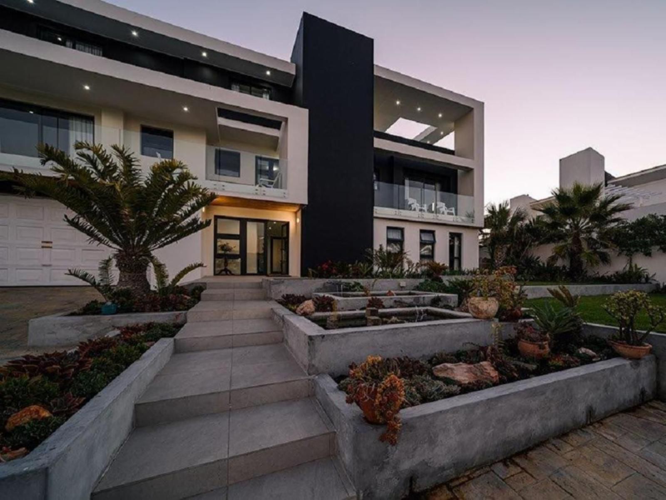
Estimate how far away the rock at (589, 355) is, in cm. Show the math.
Endpoints: (577, 350), (600, 358)
Physical size ≈ 36.9 cm
Apparent size = √((600 - 577)² + (358 - 350)²) = 24 px
Focal length ≈ 250 px
Distance = focal length · physical size / apparent size = 250 · 36.9 / 24 = 384.4 cm
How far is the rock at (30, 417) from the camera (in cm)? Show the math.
Endpoints: (5, 426), (49, 411)
Physical size ≈ 34.0 cm
Apparent size = √((49 - 5)² + (426 - 411)²) = 46 px
Distance = focal length · physical size / apparent size = 250 · 34.0 / 46 = 184.8 cm
